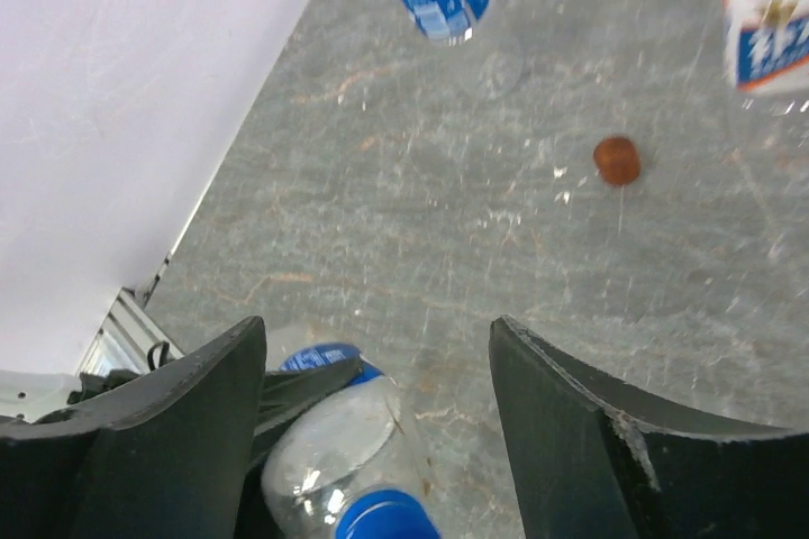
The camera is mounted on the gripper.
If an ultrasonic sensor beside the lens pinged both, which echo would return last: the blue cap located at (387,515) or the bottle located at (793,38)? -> the bottle
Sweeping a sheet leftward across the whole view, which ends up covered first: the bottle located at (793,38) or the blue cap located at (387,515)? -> the bottle
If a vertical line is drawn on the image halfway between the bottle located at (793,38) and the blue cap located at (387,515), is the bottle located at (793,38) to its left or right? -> right
